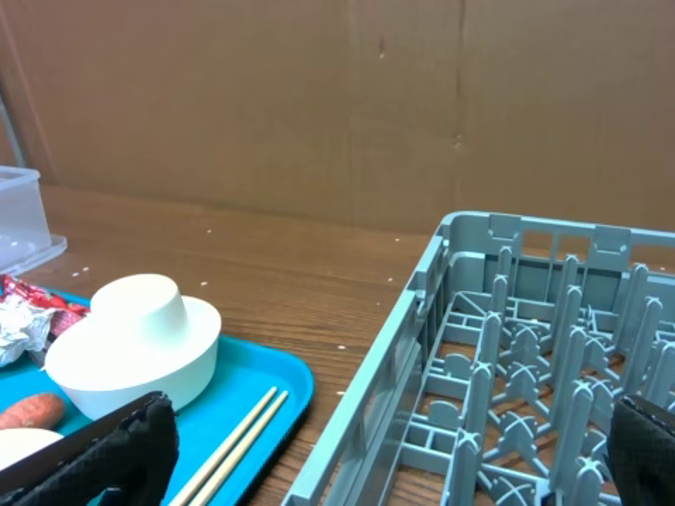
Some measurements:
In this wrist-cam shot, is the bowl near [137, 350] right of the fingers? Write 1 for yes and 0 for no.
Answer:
0
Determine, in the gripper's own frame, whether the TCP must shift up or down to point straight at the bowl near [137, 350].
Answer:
It's down in the gripper's frame.
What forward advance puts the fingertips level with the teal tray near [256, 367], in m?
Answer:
About 0.238 metres.
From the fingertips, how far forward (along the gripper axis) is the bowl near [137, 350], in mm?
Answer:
About 188 millimetres.
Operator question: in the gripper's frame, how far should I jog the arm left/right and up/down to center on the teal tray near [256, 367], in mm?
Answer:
You'd move 116 millimetres left and 179 millimetres down.
